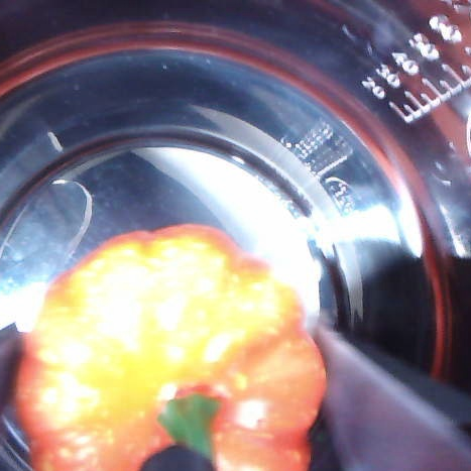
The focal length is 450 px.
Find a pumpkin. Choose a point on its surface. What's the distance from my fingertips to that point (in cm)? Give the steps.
Where the fingertips would meet: pixel (169, 328), depth ≈ 13.4 cm
Pumpkin: pixel (171, 373), depth ≈ 9.3 cm
Ahead = object depth - fingertip depth = 9.3 - 13.4 = -4.1 cm
Right of the fingertips ≈ 0.1 cm
Down from the fingertips ≈ 0.1 cm
Distance = √(ahead² + right² + down²) = √((-4.1)² + 0.1² + 0.1²) = 4.1 cm
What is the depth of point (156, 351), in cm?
9.4
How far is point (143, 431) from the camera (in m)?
0.09
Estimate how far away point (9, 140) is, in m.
0.16
